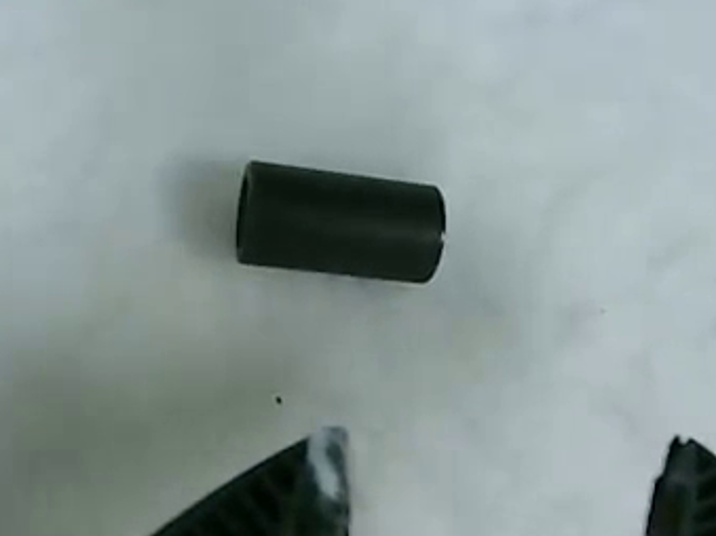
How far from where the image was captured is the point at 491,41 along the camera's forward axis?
0.654 ft

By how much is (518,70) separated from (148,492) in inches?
4.40

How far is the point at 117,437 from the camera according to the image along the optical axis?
15.9cm

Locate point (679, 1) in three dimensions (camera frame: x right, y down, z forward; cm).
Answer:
(7.3, -6.0, 21.6)

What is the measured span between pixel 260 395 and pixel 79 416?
0.099 ft

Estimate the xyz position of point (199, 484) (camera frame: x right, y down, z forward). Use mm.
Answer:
(-27, 36, 159)

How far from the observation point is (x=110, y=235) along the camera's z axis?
168 mm

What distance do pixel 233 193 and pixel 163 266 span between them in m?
0.019

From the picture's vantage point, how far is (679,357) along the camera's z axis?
0.191m

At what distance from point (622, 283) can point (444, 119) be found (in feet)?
0.162

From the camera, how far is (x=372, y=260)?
0.552 ft

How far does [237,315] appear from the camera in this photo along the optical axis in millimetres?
170

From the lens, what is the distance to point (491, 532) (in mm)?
171

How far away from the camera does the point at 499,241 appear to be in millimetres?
187
